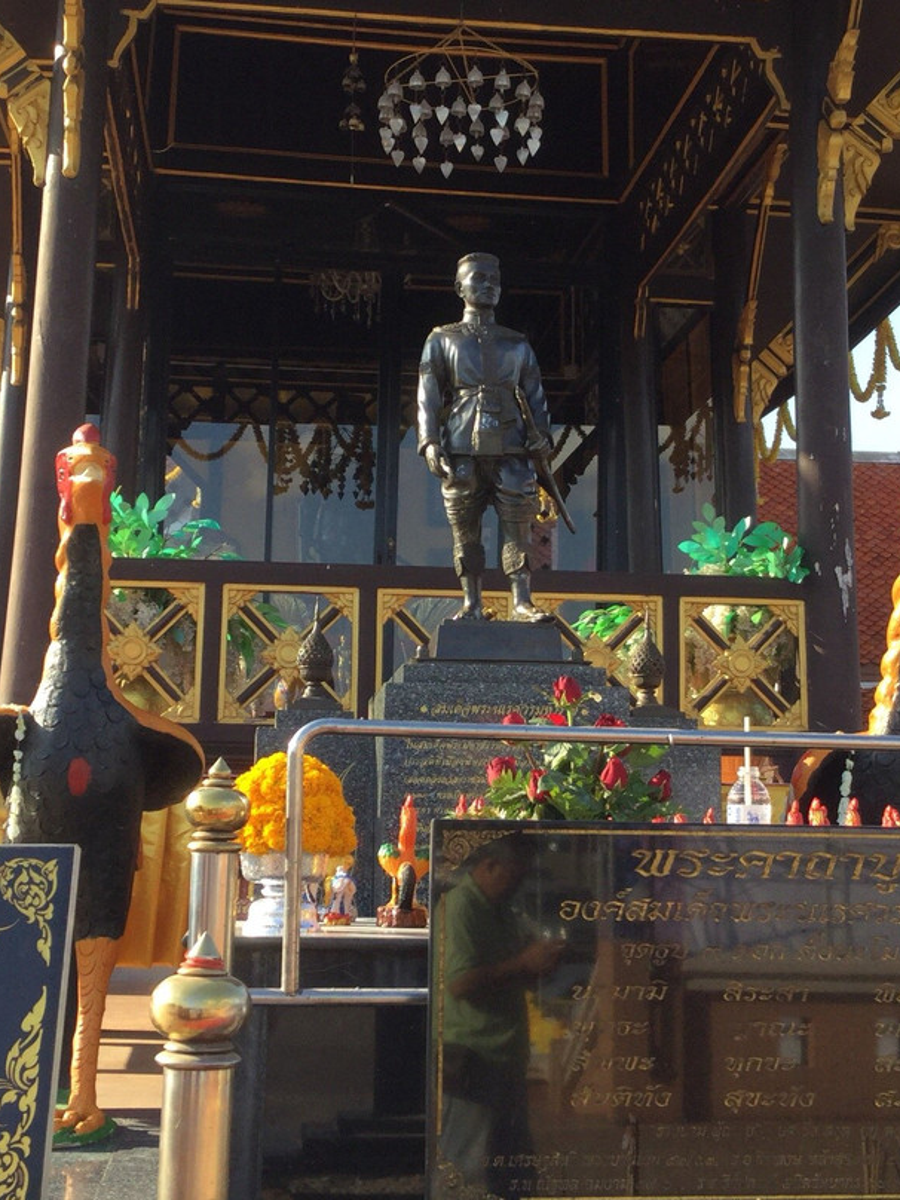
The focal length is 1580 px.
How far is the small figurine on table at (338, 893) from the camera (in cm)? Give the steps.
Endpoints: (348, 867), (337, 926)
True span ≈ 22.7 cm
Apparent span = sqrt((348 - 337)^2 + (926 - 867)^2) = 60 px
Distance from the camera = focal length * true span / apparent span = 1580 * 22.7 / 60 = 597.8 cm
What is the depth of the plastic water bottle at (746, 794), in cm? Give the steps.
Endpoints: (747, 763), (747, 824)
True span ≈ 26.3 cm
Apparent span = 824 - 763 = 61 px
Distance from the camera = focal length * true span / apparent span = 1580 * 26.3 / 61 = 681.2 cm
